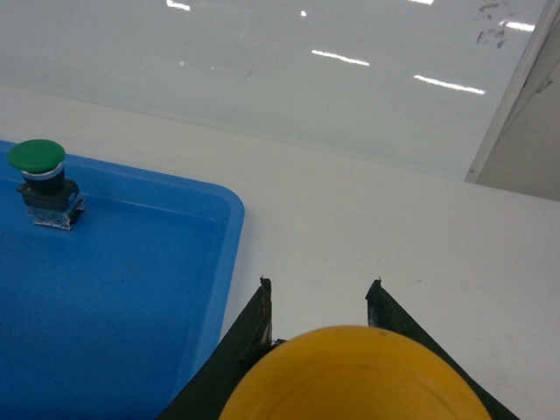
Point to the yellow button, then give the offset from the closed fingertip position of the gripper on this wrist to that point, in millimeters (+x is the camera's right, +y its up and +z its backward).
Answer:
[350,381], offset (2, -6, 40)

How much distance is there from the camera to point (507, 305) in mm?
378

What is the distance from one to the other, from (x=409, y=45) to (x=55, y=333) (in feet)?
1.672

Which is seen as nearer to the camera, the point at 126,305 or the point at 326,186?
the point at 126,305

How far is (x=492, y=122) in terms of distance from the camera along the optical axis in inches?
20.69

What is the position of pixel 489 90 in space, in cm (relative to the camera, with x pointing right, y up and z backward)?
(29.4, 18.4, -50.4)

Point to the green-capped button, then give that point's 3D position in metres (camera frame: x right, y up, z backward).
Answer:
(38, 157), at (-0.192, 0.046, -0.270)

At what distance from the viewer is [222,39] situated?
18.18 inches

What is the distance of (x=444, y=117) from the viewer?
1.706ft

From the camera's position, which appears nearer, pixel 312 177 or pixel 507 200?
pixel 312 177

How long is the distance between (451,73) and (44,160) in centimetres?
50.0

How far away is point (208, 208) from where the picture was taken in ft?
1.180

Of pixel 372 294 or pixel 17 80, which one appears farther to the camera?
pixel 17 80

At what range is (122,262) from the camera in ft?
1.009

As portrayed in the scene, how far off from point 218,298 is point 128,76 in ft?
1.229

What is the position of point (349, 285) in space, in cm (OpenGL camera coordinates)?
(6.3, -6.8, -35.1)

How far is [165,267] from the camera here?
0.314m

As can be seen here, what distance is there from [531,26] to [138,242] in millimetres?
564

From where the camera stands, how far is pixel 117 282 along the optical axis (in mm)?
293
